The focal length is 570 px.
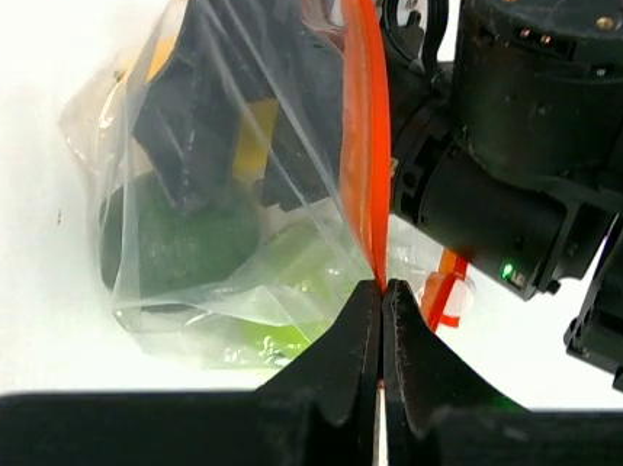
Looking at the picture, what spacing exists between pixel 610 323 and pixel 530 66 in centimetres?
8.0

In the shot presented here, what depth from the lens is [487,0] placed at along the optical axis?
0.123 m

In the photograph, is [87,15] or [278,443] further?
[87,15]

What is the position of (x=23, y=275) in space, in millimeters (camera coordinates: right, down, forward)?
(-135, 20, 284)

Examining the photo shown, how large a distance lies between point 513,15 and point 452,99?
0.146 feet

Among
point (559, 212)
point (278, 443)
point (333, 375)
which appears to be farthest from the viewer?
point (559, 212)

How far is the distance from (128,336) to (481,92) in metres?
0.219

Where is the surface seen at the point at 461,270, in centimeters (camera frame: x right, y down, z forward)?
(5.3, 1.3, 19.7)

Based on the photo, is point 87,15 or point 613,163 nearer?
point 613,163

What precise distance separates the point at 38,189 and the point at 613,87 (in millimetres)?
267

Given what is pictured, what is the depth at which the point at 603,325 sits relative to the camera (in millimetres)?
155

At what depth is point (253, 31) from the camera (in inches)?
7.41

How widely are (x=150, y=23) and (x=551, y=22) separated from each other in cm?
27.9

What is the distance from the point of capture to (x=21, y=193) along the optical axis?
0.293 m

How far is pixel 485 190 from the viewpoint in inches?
6.89

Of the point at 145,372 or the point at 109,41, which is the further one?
the point at 109,41

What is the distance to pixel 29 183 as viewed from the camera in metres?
0.296

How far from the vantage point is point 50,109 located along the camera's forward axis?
309 millimetres

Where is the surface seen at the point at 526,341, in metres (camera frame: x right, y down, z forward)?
(0.149, 0.076, 0.381)

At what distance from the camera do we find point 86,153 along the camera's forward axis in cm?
30.7

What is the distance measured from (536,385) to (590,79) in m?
0.303

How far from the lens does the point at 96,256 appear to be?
297 mm

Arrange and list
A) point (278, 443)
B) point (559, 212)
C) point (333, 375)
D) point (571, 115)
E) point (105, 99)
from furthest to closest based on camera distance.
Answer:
point (105, 99) → point (559, 212) → point (571, 115) → point (333, 375) → point (278, 443)
